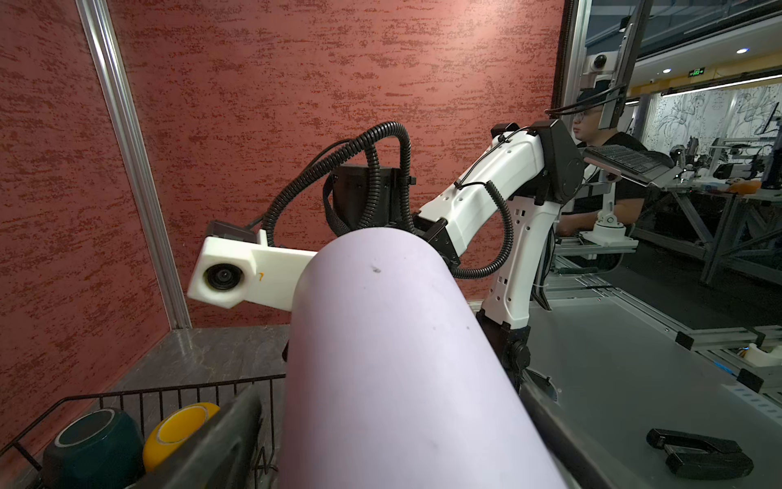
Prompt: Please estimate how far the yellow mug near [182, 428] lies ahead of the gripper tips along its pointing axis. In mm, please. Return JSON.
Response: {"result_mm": 139}

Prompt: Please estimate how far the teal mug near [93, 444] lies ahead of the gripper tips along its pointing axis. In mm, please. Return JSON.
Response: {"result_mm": 116}

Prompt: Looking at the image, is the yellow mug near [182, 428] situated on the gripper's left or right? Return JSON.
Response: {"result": "left"}

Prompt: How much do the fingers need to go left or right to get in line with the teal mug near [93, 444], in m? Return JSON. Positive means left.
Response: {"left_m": 0.315}

